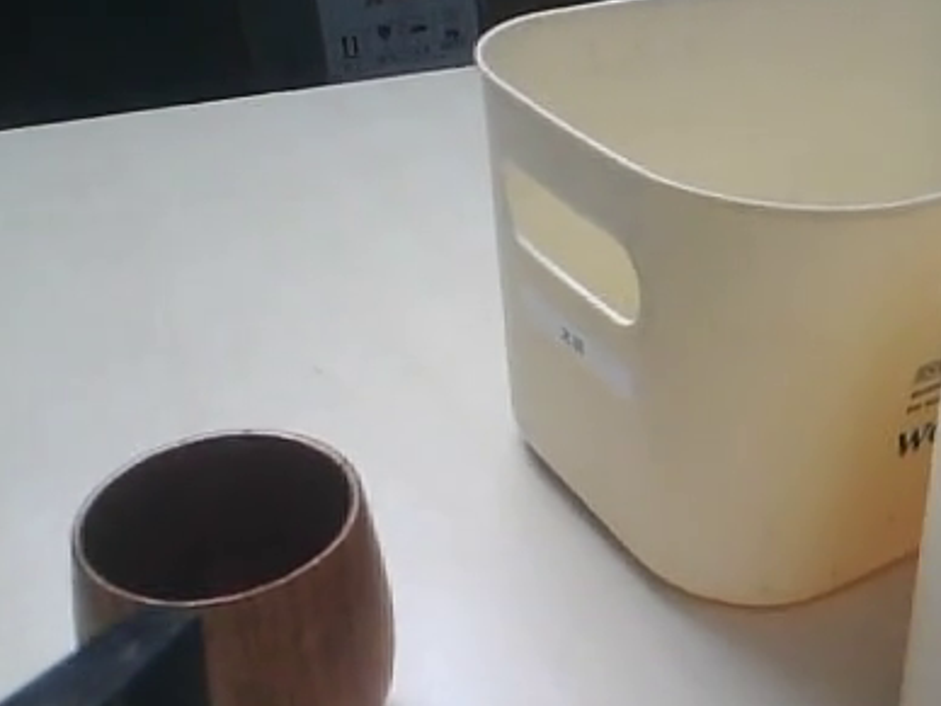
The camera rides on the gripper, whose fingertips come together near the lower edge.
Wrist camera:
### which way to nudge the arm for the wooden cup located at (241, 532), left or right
Left

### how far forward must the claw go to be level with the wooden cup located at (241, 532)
0.19 metres

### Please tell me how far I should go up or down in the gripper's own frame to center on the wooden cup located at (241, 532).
0.08 metres down

